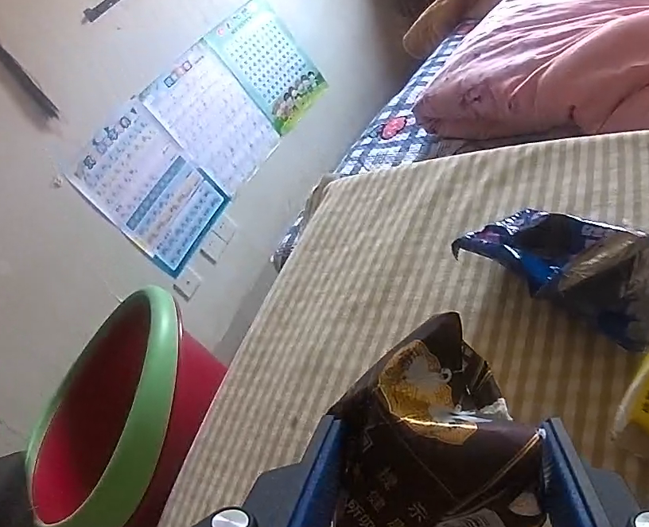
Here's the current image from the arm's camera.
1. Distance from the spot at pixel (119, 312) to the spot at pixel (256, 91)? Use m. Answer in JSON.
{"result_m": 1.69}
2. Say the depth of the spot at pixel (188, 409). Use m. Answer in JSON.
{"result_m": 0.34}
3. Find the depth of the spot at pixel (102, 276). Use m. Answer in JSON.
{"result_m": 1.55}
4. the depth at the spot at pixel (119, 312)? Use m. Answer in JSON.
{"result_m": 0.46}
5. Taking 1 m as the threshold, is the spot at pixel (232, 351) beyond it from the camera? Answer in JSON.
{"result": true}
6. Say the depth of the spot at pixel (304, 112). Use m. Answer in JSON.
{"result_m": 2.13}
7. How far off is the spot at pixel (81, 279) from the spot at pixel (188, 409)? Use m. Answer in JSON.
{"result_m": 1.37}
